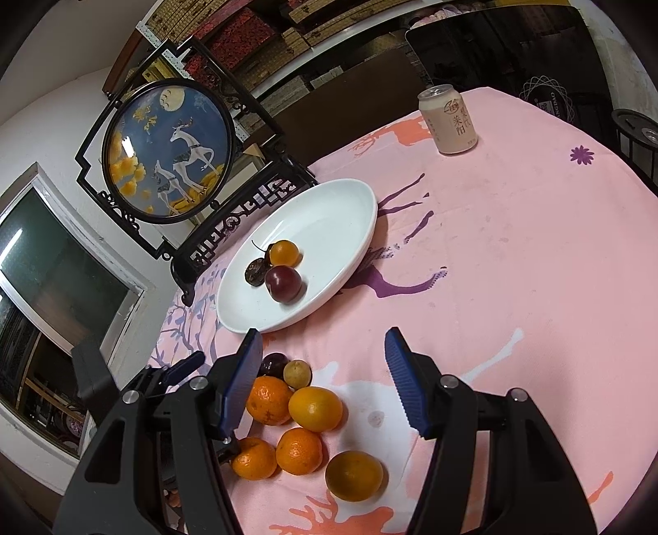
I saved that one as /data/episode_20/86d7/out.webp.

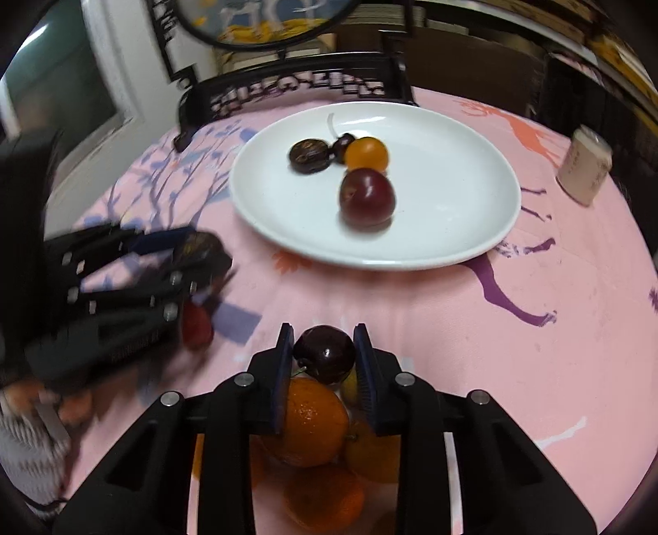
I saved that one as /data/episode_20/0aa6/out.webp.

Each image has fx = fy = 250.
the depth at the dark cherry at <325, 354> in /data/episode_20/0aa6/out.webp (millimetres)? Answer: 100
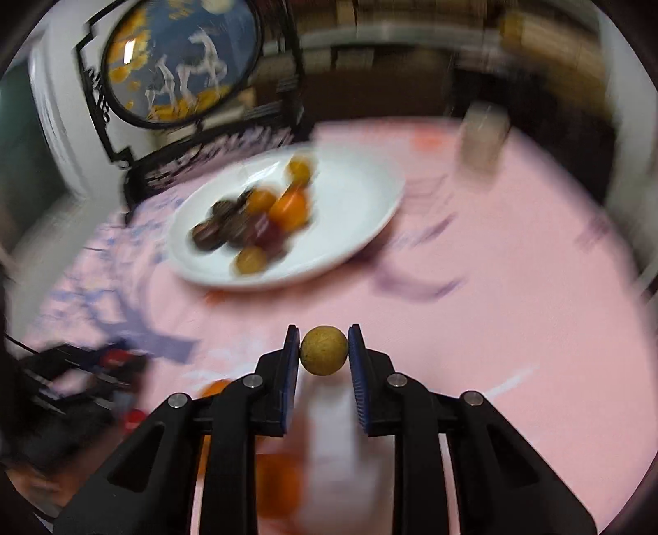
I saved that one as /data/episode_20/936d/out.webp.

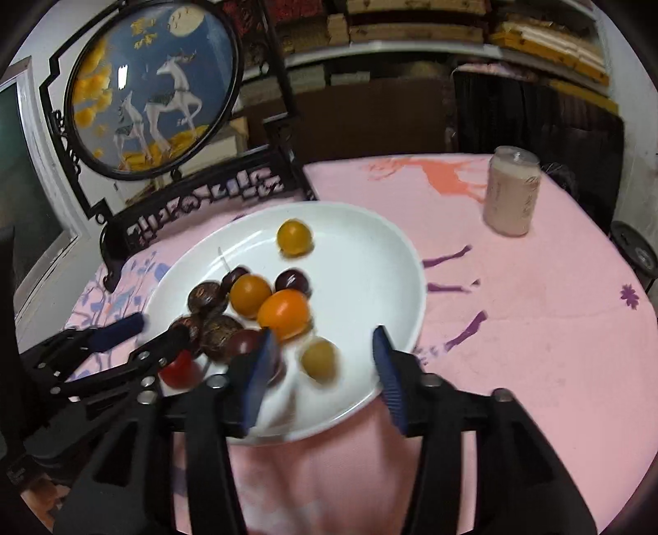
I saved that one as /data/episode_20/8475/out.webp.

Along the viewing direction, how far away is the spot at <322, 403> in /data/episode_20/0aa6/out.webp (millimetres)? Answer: 87
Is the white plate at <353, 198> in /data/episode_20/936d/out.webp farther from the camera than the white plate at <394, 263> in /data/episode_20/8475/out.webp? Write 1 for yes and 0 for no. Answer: 1
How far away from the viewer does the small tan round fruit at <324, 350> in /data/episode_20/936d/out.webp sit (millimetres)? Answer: 112
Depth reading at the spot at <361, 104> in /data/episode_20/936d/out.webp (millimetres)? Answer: 905
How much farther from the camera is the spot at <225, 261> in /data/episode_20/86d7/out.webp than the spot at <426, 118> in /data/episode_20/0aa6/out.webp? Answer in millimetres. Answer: 262
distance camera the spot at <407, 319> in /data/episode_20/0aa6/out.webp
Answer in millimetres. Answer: 146
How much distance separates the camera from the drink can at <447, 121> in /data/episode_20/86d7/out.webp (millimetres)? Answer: 256
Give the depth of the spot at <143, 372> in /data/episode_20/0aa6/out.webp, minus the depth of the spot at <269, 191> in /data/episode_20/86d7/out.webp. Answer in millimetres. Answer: -359
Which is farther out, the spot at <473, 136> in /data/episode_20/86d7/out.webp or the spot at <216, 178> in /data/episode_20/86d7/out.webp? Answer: spot at <216, 178> in /data/episode_20/86d7/out.webp
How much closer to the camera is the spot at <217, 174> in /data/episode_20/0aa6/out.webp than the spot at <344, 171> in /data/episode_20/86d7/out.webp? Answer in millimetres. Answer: 195
